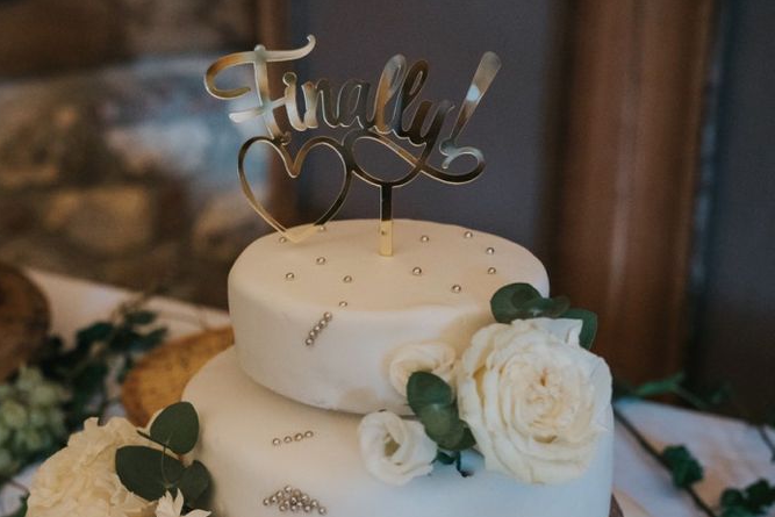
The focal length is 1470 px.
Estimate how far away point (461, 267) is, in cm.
70.9
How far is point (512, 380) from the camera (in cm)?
61.8
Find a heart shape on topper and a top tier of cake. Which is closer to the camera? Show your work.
Heart shape on topper: pixel (294, 174), depth ≈ 73.5 cm
Top tier of cake: pixel (364, 306), depth ≈ 66.7 cm
Comparison: 66.7 < 73.5
Closer: top tier of cake
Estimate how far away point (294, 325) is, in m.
0.675
